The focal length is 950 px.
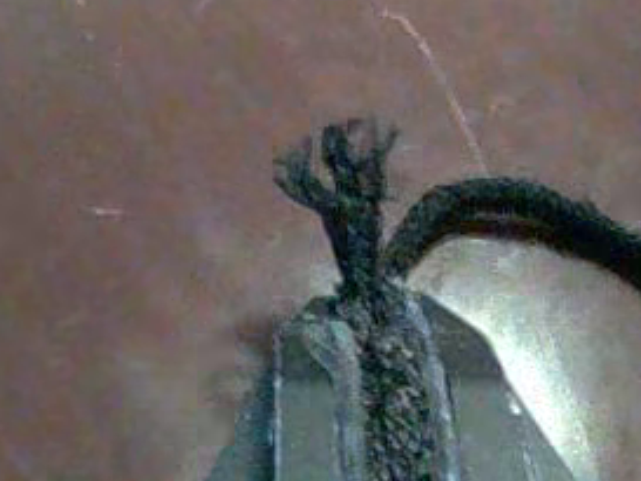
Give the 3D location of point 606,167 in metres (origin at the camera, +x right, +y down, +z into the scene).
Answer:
(0.048, -0.012, 0.159)

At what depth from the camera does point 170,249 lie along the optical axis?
0.460ft

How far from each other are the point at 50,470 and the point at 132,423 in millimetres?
12

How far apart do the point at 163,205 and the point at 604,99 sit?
83 mm

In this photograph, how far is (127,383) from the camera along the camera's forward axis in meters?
0.126

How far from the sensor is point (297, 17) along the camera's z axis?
0.180 metres

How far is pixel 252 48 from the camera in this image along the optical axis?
172mm

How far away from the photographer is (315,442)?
8.0 cm

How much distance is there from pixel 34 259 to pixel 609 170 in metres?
0.094

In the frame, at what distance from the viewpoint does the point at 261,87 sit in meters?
0.165

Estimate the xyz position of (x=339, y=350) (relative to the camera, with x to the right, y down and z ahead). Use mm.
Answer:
(2, 10, 91)

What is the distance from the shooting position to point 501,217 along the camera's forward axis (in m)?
0.149

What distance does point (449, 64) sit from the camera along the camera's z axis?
174 millimetres

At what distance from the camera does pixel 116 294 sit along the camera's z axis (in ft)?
0.441

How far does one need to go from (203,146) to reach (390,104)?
0.034 meters

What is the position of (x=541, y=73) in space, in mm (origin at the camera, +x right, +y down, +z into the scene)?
(41, -31, 176)
